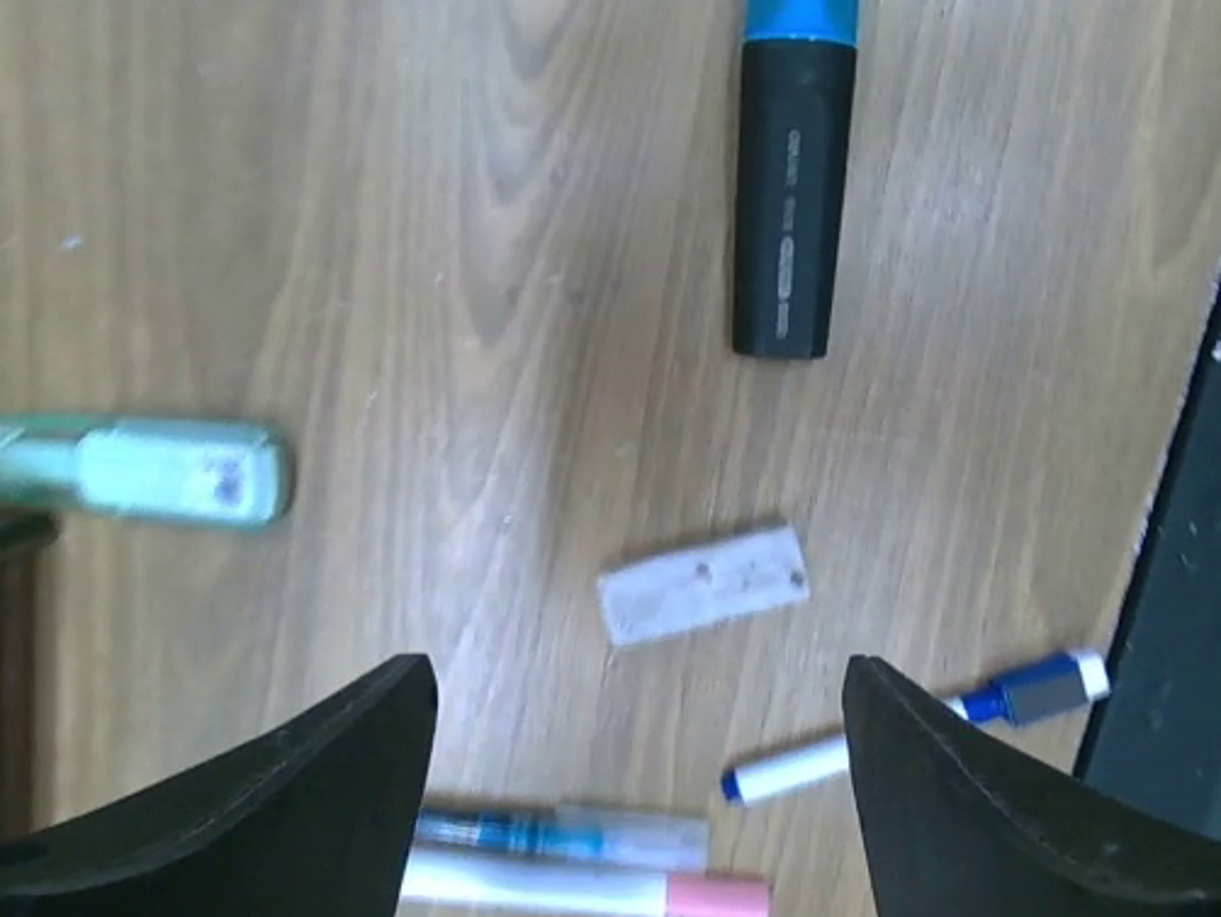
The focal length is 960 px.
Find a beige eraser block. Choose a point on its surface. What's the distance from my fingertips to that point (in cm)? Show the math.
Where the fingertips would meet: pixel (636, 676), depth ≈ 14.9 cm
Beige eraser block: pixel (706, 587), depth ≈ 25.0 cm
Ahead = object depth − fingertip depth = 25.0 − 14.9 = 10.1 cm
Right of the fingertips ≈ 1.4 cm
Down from the fingertips ≈ -1.1 cm
Total distance = √(ahead² + right² + down²) = √(10.1² + 1.4² + (-1.1)²) = 10.3 cm
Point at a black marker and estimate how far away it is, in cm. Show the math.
Pixel: (784, 193)
Edges: (738, 155), (848, 162)
Span in pixels = √((848 − 738)² + (162 − 155)²) = 110 px
True span ≈ 2.6 cm
Distance from the camera = focal length × true span / span in pixels = 960 × 2.6 / 110 = 22.7 cm
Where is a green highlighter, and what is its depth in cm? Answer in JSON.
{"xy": [127, 473], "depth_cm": 23.7}
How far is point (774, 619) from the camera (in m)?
0.265
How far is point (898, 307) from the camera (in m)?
0.249
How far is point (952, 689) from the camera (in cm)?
27.1
